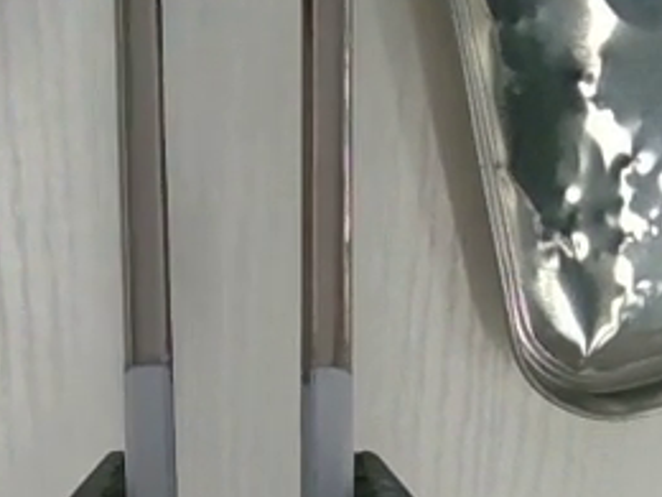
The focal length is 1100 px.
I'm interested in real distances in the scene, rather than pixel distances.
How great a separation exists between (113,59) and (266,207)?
36 mm

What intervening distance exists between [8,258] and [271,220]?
4.7cm

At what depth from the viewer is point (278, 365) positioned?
0.203 m

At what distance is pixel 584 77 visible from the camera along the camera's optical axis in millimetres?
195

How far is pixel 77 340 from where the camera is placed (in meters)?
0.197

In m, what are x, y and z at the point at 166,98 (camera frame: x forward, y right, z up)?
(0.189, -0.028, 0.025)

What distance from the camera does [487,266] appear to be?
20.5cm

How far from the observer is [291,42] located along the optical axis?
0.623ft

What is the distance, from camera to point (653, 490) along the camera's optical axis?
0.725 feet

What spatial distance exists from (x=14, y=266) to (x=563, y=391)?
102 mm

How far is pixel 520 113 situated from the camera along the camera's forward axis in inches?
7.66

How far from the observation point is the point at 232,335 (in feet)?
0.656

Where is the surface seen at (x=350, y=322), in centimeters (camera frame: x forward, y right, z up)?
(20.3, 0.3, -1.4)

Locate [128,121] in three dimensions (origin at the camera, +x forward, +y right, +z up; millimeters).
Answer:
(189, -35, 21)

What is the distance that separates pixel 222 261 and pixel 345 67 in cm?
4.0

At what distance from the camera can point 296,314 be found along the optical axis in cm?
20.1
